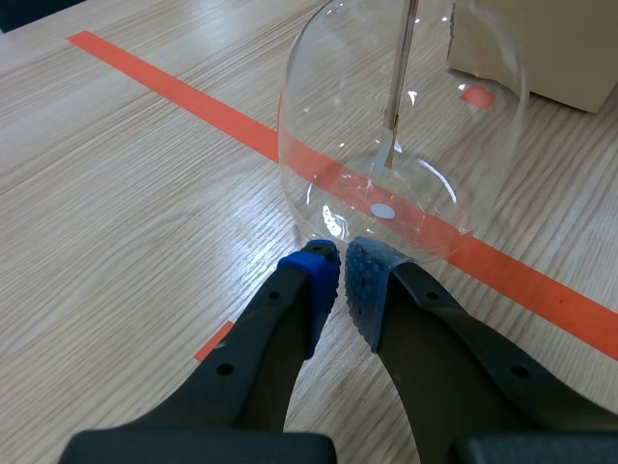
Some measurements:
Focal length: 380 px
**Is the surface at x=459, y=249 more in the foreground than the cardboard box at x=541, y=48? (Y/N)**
Y

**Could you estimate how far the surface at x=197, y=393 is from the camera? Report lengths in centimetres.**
7.6 centimetres

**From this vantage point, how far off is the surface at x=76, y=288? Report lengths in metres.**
0.174 metres

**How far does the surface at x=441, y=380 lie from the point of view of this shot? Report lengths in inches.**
3.9 inches

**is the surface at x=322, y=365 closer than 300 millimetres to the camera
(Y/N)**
Y

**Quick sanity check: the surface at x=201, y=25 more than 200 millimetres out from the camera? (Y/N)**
Y

